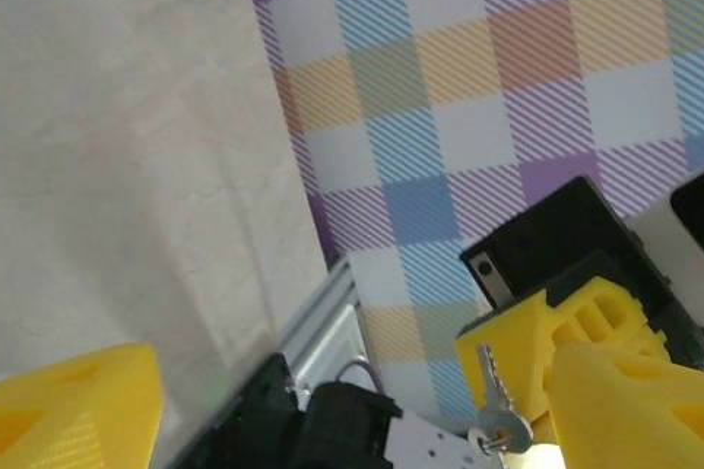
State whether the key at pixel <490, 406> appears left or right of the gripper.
right
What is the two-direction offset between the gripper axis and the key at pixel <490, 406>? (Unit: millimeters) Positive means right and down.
[35, 49]
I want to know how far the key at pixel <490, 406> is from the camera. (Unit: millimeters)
146
